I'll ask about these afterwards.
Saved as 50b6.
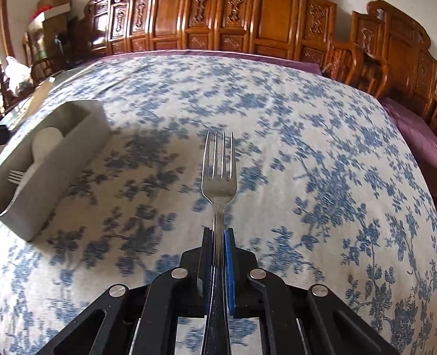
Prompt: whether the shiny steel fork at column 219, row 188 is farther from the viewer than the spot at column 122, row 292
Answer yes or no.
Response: yes

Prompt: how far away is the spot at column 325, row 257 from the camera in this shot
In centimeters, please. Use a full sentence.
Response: The spot at column 325, row 257 appears at a camera distance of 14.8 cm.

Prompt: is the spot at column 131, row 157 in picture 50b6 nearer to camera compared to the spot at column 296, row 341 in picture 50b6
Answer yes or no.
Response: no

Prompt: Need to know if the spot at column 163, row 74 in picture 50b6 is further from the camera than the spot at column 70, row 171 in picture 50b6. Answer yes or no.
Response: yes

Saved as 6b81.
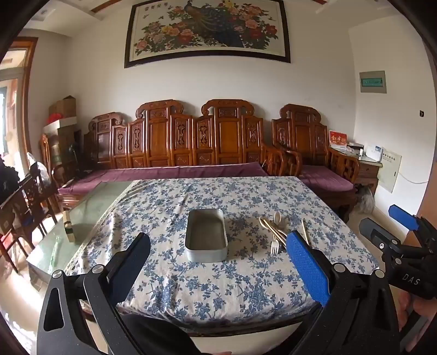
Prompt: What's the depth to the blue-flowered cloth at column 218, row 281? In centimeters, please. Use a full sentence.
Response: The picture puts the blue-flowered cloth at column 218, row 281 at a depth of 39.1 cm.

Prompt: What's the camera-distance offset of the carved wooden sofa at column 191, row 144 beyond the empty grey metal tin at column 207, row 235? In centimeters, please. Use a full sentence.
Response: Depth-wise, the carved wooden sofa at column 191, row 144 exceeds the empty grey metal tin at column 207, row 235 by 105.0 cm.

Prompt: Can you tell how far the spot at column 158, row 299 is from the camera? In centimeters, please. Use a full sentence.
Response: From where the picture was taken, the spot at column 158, row 299 is about 32.6 cm away.

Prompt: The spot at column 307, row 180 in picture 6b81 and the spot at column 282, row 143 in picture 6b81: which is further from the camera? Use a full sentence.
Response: Between the spot at column 282, row 143 in picture 6b81 and the spot at column 307, row 180 in picture 6b81, the one that lies farther from the camera is the spot at column 282, row 143 in picture 6b81.

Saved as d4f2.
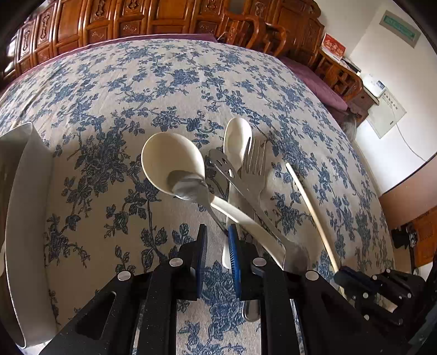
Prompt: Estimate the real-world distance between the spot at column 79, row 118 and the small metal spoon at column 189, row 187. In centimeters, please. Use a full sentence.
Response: The estimated distance from the small metal spoon at column 189, row 187 to the spot at column 79, row 118 is 18.5 cm.

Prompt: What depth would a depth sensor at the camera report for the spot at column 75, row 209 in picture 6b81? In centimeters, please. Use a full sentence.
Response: The estimated depth of the spot at column 75, row 209 in picture 6b81 from the camera is 66.8 cm.

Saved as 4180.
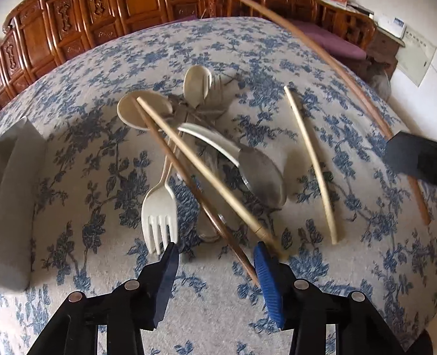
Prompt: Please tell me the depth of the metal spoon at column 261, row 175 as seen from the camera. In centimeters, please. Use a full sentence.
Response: From where the picture was taken, the metal spoon at column 261, row 175 is about 14.4 cm away.

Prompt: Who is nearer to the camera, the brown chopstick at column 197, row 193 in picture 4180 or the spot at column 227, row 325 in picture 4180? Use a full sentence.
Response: Between the brown chopstick at column 197, row 193 in picture 4180 and the spot at column 227, row 325 in picture 4180, the lens is nearest to the spot at column 227, row 325 in picture 4180.

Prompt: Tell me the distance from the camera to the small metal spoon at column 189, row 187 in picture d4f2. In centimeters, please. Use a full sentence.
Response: The small metal spoon at column 189, row 187 in picture d4f2 sits 14.0 cm from the camera.

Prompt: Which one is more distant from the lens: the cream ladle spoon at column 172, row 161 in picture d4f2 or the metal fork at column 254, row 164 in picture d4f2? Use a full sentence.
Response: Between the cream ladle spoon at column 172, row 161 in picture d4f2 and the metal fork at column 254, row 164 in picture d4f2, the greater distance from the camera belongs to the metal fork.

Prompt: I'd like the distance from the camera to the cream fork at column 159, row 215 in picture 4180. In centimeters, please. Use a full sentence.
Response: The estimated depth of the cream fork at column 159, row 215 in picture 4180 from the camera is 12.2 cm.

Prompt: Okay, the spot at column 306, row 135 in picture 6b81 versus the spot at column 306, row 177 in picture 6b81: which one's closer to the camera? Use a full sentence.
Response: For the spot at column 306, row 135 in picture 6b81 versus the spot at column 306, row 177 in picture 6b81, closer to the camera is the spot at column 306, row 177 in picture 6b81.

